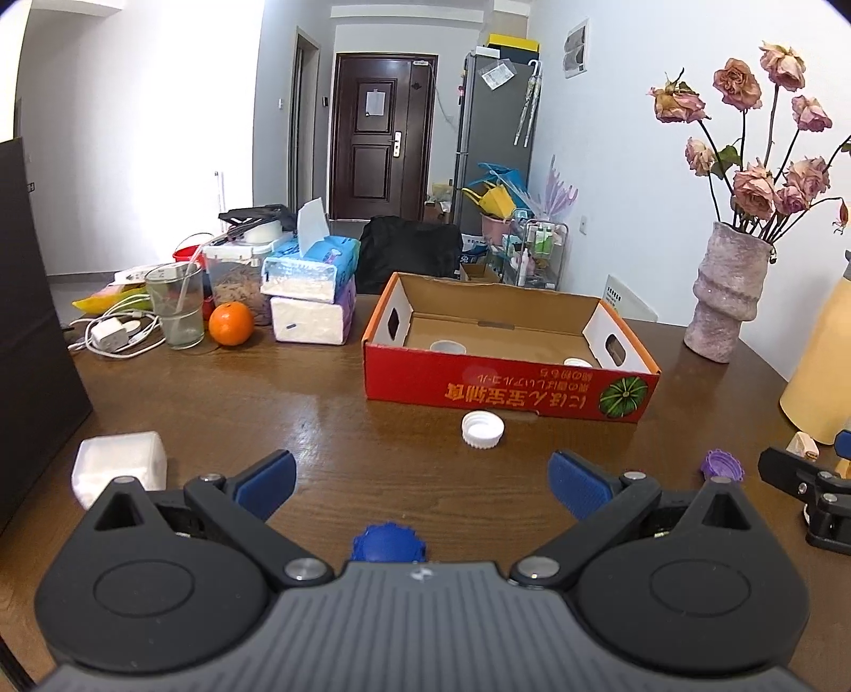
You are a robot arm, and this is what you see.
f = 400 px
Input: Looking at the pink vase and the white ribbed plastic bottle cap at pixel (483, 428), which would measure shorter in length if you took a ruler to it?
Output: The white ribbed plastic bottle cap.
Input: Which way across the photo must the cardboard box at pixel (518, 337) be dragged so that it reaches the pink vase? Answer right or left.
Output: Right.
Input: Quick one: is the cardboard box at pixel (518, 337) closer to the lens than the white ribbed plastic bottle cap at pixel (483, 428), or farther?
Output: Farther.
